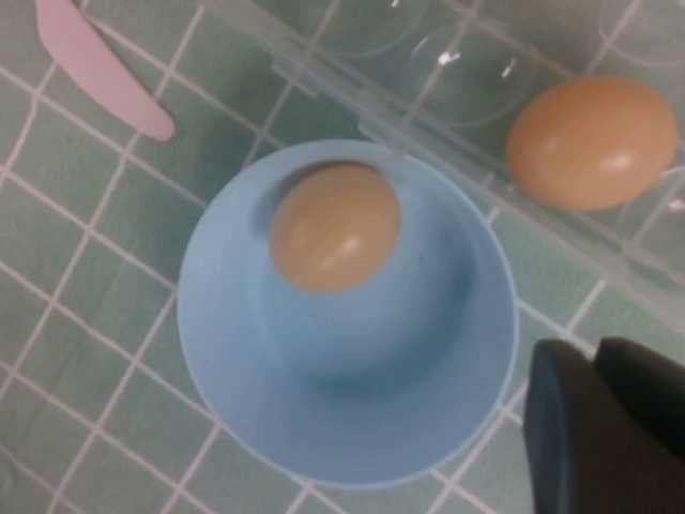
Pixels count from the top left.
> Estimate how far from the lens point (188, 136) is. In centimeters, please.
The depth is 27.8 cm.
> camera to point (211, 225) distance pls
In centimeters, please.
Somewhere near 23.7 cm.
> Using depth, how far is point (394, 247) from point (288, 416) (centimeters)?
Roughly 7.9 cm in a straight line.
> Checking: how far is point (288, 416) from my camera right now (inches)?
Depth: 10.0 in.
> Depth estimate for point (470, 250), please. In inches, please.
I'd estimate 9.5 in.
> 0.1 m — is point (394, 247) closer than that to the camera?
No
